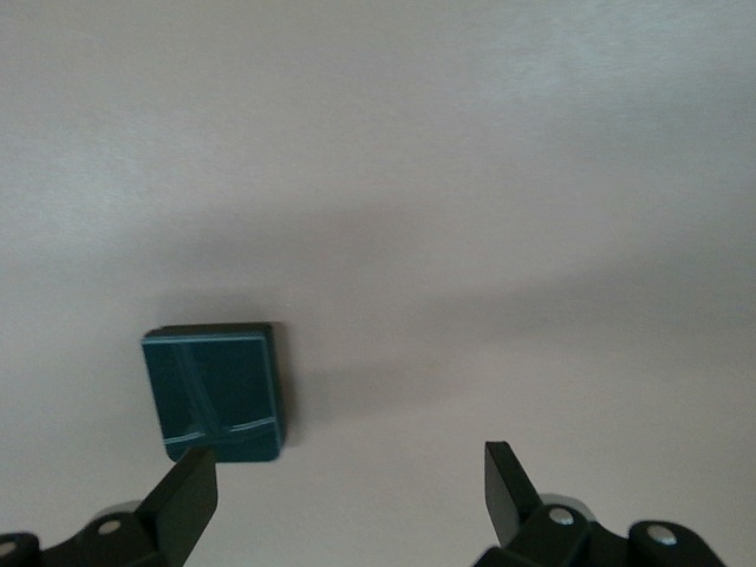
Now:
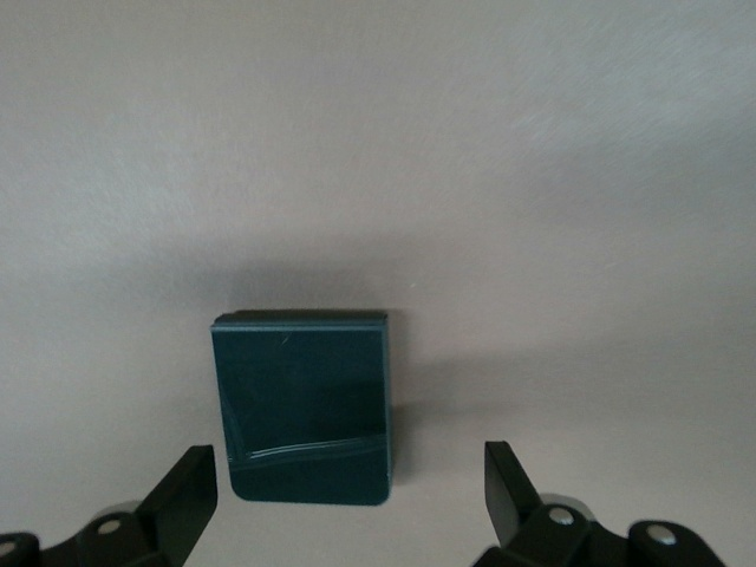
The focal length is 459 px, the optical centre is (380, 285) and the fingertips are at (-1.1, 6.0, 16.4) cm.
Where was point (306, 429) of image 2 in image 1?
[217, 413]
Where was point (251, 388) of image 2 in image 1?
[175, 384]
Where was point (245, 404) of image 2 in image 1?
[172, 396]
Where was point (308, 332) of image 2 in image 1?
[211, 342]
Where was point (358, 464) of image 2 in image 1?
[255, 437]
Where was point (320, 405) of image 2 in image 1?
[225, 396]
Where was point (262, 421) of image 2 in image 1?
[186, 407]
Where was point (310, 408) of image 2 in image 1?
[218, 398]
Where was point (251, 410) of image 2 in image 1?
[177, 400]
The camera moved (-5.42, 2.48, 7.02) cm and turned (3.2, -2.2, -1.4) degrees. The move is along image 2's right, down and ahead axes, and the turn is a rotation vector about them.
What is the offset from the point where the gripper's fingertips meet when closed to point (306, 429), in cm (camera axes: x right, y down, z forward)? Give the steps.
Match in image 1: (217, 413)
Lens distortion: small
Corrected for the turn = (217, 413) rotated by (-3.2, 2.2, 1.4) degrees = (231, 435)
Disparity in x = 231 - 306 = -75 px
Pixels from centre = 231 - 380 = -149 px
Depth = (focal length × move right - pixels from centre × move ahead) / disparity = (459 × (-5.42) - (-149) × 7.02) / (-75) = (-2487.78 - (-1045.98)) / (-75) = -1441.8 / (-75) = 19.2 cm
Right of the camera = (x - centre x) × depth / focal length = (306 - 380) × 19.2 / 459 = -3.1 cm
Down from the camera = (y - centre y) × depth / focal length = (429 - 285) × 19.2 / 459 = 6.0 cm
From the fingertips = (right, down, depth) - fingertips = (-3.1, 6.0, 19.2) - (-1.1, 6.0, 16.4) = (-2.0, 0.0, 2.8) cm
Would closing now pinch that exact spot? no
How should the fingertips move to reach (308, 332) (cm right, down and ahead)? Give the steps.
Match in image 1: (211, 342)
Lens distortion: small
Corrected for the turn = (211, 342) rotated by (-3.2, 2.2, 1.4) degrees = (228, 363)
Disparity in x = 228 - 308 = -80 px
Pixels from centre = 228 - 380 = -152 px
Depth = (focal length × move right - pixels from centre × move ahead) / disparity = (459 × (-5.42) - (-152) × 7.02) / (-80) = (-2487.78 - (-1067.04)) / (-80) = -1420.74 / (-80) = 17.8 cm
Right of the camera = (x - centre x) × depth / focal length = (308 - 380) × 17.8 / 459 = -2.8 cm
Down from the camera = (y - centre y) × depth / focal length = (332 - 285) × 17.8 / 459 = 1.8 cm
From the fingertips = (right, down, depth) - fingertips = (-2.8, 1.8, 17.8) - (-1.1, 6.0, 16.4) = (-1.7, -4.2, 1.4) cm
Would closing now pinch that exact spot? no
